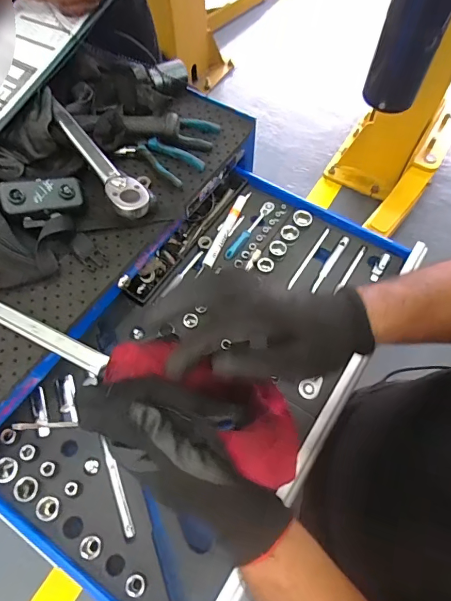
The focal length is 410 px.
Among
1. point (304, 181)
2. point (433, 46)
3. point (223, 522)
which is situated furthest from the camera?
point (304, 181)

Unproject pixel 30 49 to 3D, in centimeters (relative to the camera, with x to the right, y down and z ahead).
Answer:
(-29.3, -37.9, 62.5)

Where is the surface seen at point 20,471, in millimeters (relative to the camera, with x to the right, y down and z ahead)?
(-244, 204, 490)

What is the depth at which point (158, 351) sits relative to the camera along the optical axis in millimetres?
339

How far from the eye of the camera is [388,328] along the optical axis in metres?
0.321

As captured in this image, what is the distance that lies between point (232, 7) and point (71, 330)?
8.614 ft

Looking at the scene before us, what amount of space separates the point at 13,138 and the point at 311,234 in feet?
1.542

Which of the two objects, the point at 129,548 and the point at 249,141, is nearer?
the point at 129,548

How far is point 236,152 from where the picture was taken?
64.8cm

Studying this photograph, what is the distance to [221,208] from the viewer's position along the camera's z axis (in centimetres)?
66.9

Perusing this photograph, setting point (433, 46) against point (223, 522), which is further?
point (433, 46)

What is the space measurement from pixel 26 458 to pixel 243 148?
53.8 centimetres

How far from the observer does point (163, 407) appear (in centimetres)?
32.8

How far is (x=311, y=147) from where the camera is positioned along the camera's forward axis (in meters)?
1.833

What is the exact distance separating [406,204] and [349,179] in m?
0.290

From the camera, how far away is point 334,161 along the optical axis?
184.2 centimetres

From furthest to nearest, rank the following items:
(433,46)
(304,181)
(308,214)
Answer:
(304,181)
(433,46)
(308,214)

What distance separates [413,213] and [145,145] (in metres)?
1.476

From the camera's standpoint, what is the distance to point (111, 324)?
0.586 m

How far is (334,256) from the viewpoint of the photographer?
63.4cm

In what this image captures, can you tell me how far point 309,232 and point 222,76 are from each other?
1.832 metres

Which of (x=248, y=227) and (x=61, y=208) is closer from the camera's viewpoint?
(x=61, y=208)

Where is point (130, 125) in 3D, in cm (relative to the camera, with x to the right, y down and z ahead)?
(-13.9, -25.8, 60.5)
